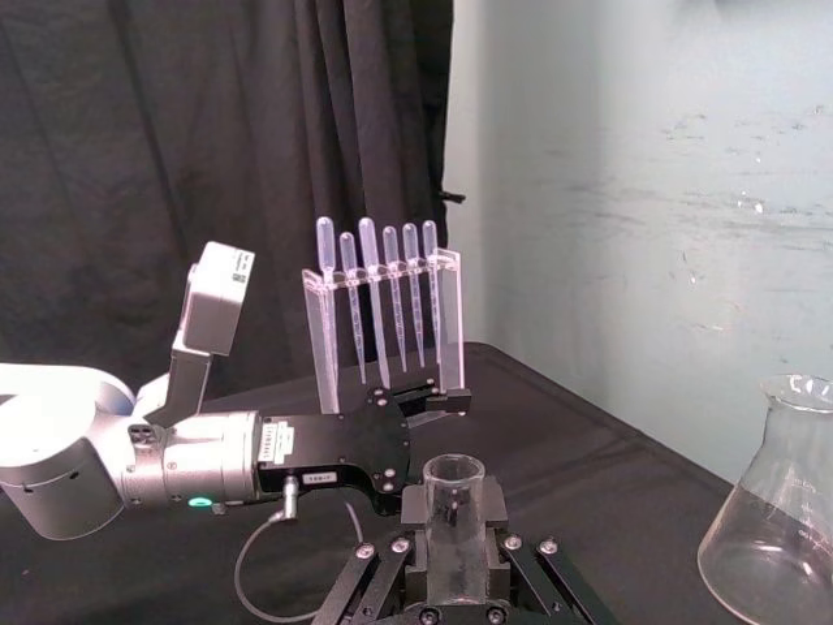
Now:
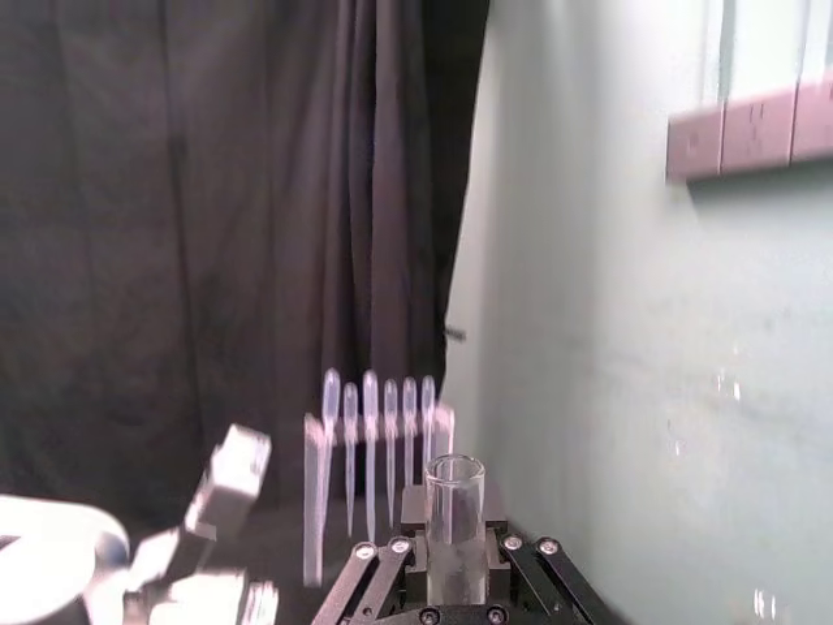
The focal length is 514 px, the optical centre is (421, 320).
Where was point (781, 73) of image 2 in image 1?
out of view
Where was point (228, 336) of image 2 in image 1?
hidden
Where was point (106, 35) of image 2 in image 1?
out of view
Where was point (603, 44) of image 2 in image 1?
out of view
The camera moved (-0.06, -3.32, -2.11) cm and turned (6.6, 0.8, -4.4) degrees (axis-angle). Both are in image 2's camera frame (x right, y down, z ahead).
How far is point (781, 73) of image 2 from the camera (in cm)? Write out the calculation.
Match in image 1: out of view, so can't triangulate
Depth ≈ 61.8 cm
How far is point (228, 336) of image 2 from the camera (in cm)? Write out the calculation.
Match in image 1: hidden, so can't triangulate
Depth ≈ 107.9 cm
